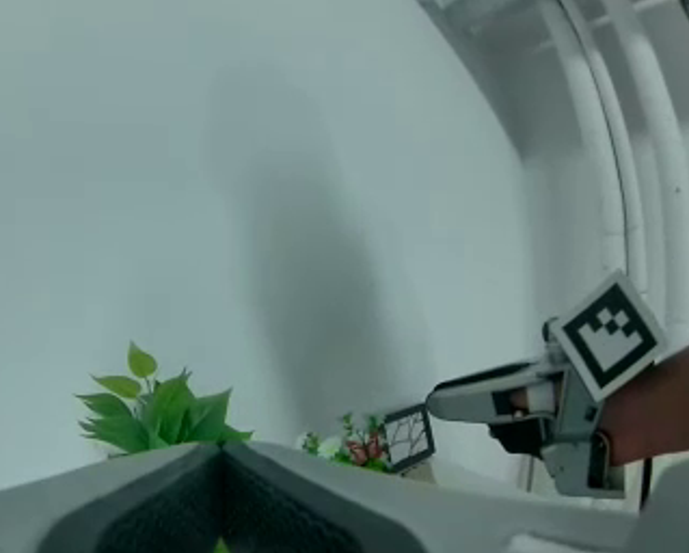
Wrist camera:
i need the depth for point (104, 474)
0.062 m
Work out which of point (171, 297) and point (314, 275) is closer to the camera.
point (171, 297)
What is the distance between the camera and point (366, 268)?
0.631 m
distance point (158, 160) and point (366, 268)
0.406 m
